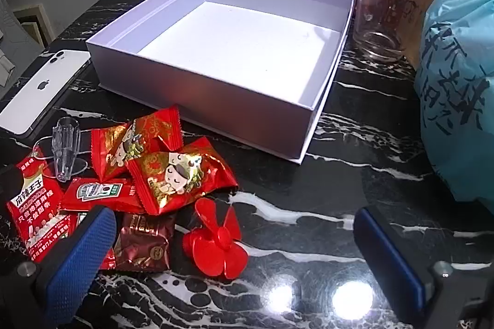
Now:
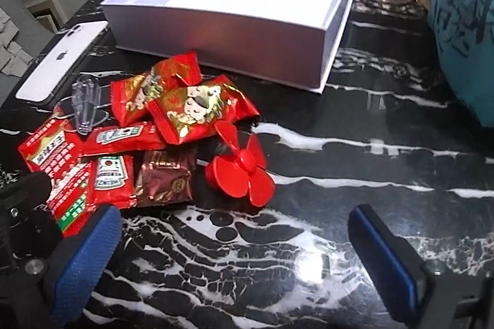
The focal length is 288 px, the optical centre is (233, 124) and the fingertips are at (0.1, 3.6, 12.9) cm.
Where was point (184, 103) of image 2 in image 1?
[165, 170]
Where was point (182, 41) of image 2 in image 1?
[165, 94]
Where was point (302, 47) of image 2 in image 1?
[286, 121]
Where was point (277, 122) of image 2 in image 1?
[255, 193]
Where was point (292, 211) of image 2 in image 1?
[263, 283]
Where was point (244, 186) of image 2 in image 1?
[219, 264]
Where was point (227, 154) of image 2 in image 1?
[205, 231]
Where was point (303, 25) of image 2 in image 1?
[290, 102]
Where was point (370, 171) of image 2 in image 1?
[340, 247]
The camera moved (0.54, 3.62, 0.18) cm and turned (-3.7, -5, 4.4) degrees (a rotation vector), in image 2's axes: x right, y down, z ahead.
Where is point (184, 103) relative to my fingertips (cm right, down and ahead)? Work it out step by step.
In image 1: (165, 170)
Lens distortion: small
With the camera's turn undone = (165, 170) rotated by (3.7, 5, -4.4) degrees = (194, 155)
Shift in y = 155 - 103 = 52 px
Pixels from centre = 155 - 124 = 31 px
Depth = (focal length × move down - pixels from centre × move ahead) / shift = (288 × 3.62 - 31 × 0.18) / 52 = (1042.56 - 5.58) / 52 = 1036.98 / 52 = 19.9 cm
Right of the camera = (x - centre x) × depth / focal length = (184 - 233) × 19.9 / 288 = -3.4 cm
Down from the camera = (y - centre y) × depth / focal length = (103 - 124) × 19.9 / 288 = -1.5 cm
From the fingertips = (right, down, depth) - fingertips = (-3.4, -1.5, 19.9) - (0.1, 3.6, 12.9) = (-3.5, -5.1, 7.0) cm
Between the fingers? no
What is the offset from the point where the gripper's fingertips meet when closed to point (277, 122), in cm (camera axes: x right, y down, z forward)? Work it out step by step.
In image 1: (255, 193)
Lens distortion: small
With the camera's turn undone = (255, 193) rotated by (3.7, 5, -4.4) degrees = (285, 171)
Shift in y = 171 - 122 = 49 px
Pixels from centre = 171 - 124 = 47 px
Depth = (focal length × move down - pixels from centre × move ahead) / shift = (288 × 3.62 - 47 × 0.18) / 49 = (1042.56 - 8.46) / 49 = 1034.1 / 49 = 21.1 cm
Right of the camera = (x - centre x) × depth / focal length = (277 - 233) × 21.1 / 288 = 3.2 cm
Down from the camera = (y - centre y) × depth / focal length = (122 - 124) × 21.1 / 288 = -0.1 cm
From the fingertips = (right, down, depth) - fingertips = (3.2, -0.1, 21.1) - (0.1, 3.6, 12.9) = (3.1, -3.7, 8.2) cm
Between the fingers? no
